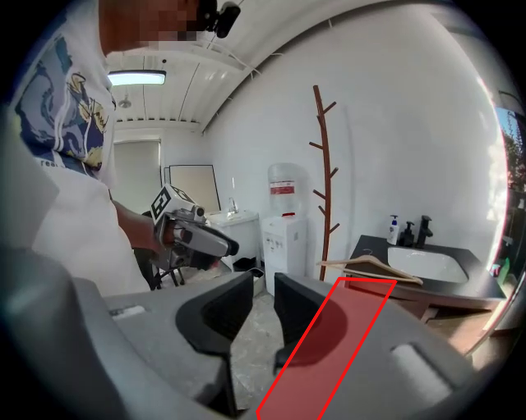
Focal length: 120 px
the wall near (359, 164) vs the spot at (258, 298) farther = the spot at (258, 298)
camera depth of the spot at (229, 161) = 2.00 meters
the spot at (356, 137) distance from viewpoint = 0.66 meters
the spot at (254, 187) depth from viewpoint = 1.60 meters
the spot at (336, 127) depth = 0.74 meters
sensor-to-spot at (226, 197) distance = 2.28 meters
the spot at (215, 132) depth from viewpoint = 2.32 meters
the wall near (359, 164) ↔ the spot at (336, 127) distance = 0.33 meters
